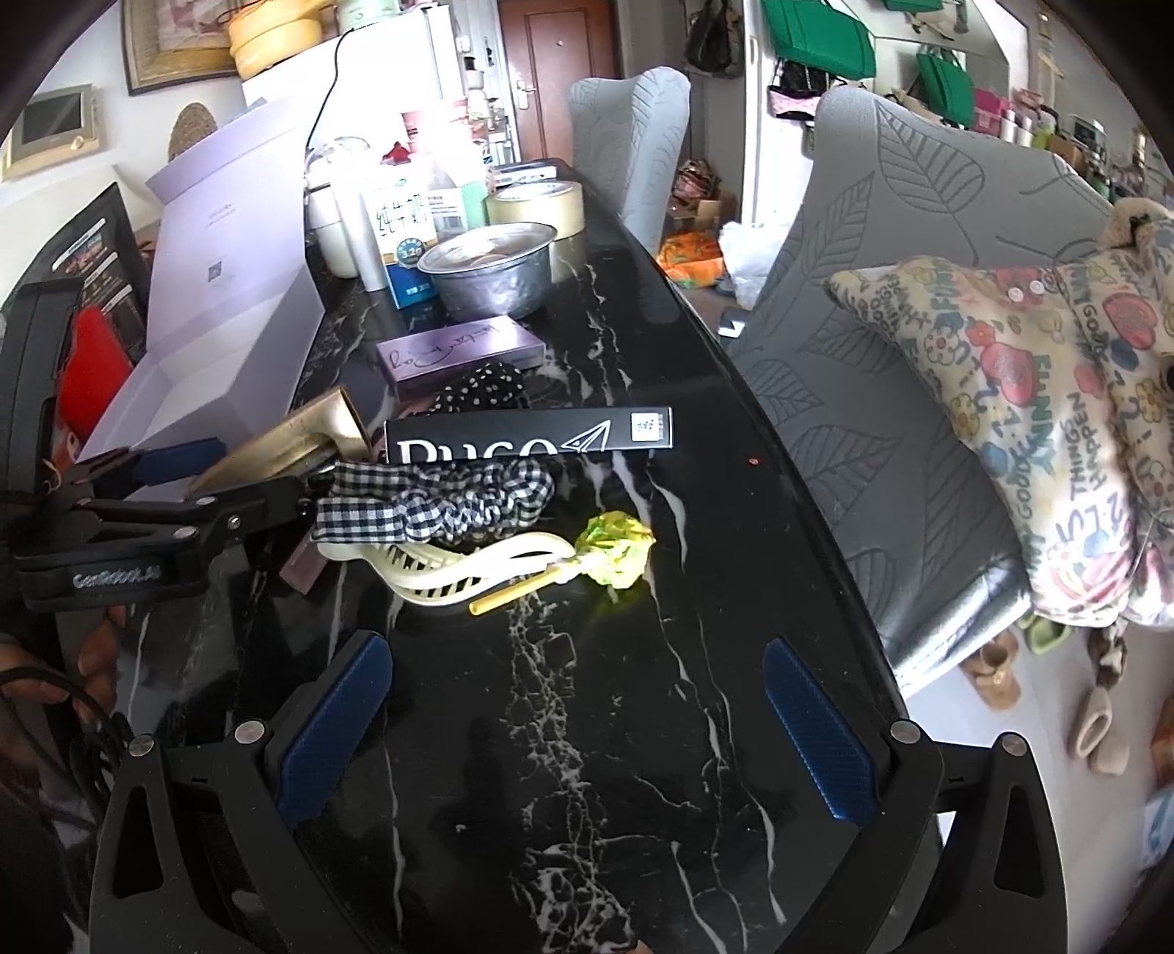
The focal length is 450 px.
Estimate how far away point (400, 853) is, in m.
0.110
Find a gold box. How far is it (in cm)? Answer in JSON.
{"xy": [293, 440], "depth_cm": 18.1}
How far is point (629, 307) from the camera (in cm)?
30.1
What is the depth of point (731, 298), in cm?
164.7
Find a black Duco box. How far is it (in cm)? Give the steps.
Location: (529, 440)
Opposite edges: (386, 441), (673, 425)
Apparent span = sqrt((673 - 386)^2 + (441 - 425)^2) = 287 px
Real span ≈ 11.9 cm
Distance = focal length * real span / apparent span = 450 * 11.9 / 287 = 18.7 cm
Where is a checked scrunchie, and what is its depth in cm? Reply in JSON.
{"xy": [441, 500], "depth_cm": 16.4}
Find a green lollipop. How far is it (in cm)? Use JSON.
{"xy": [612, 546], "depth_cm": 15.1}
